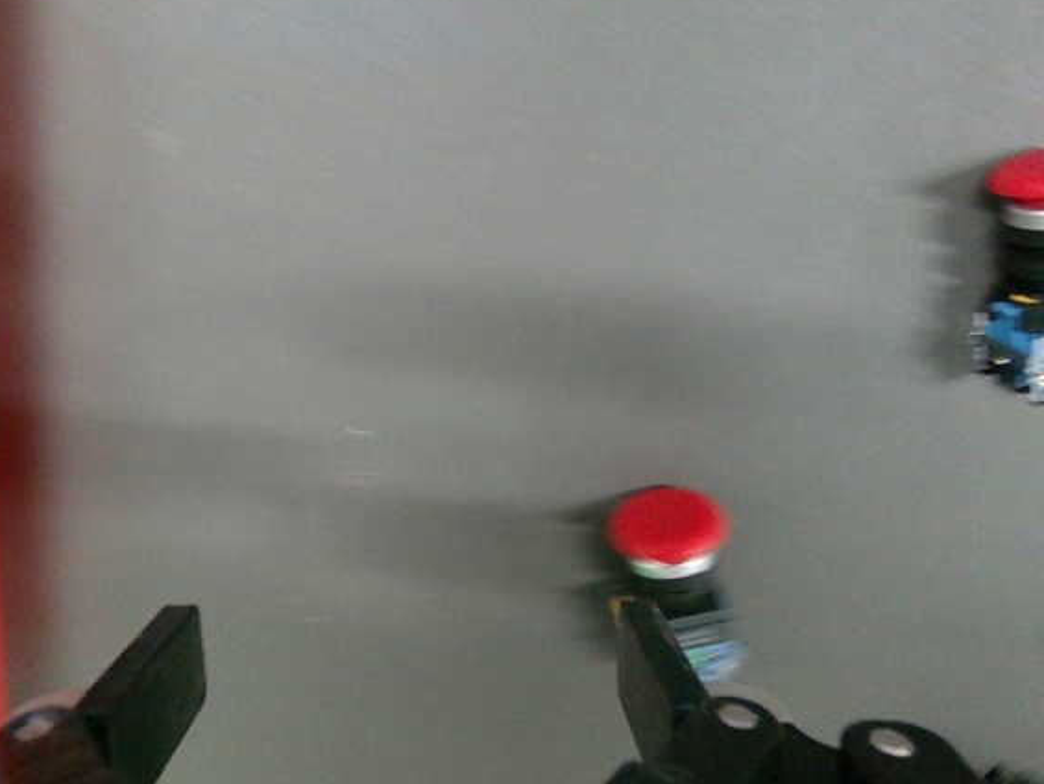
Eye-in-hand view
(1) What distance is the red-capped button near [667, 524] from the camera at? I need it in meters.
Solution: The red-capped button near [667, 524] appears at a camera distance of 0.264 meters.
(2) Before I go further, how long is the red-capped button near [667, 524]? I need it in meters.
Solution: The actual length of the red-capped button near [667, 524] is close to 0.044 meters.
